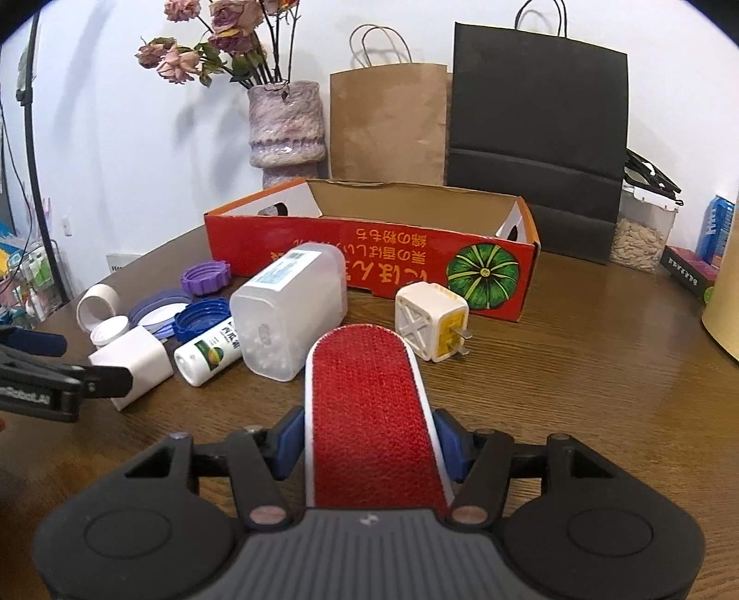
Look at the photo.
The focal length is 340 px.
Checking: how far is the red cardboard box at pixel column 370, row 258 from my camera right now, in cm? Digits only. 28.5
which one is more distant the red lint brush at pixel column 370, row 406 or pixel column 118, row 142 pixel column 118, row 142
How far back from the lens is pixel column 271, row 503, in cm? Digits only. 6.0
Camera-to-pixel column 250, row 65 range, in cm? Digits only. 40.3
Distance of pixel column 598, row 371 from the lens, in cm? Digits only. 21.9
What distance is pixel column 350, row 92 from the camera at, in cm? Digits only. 46.4
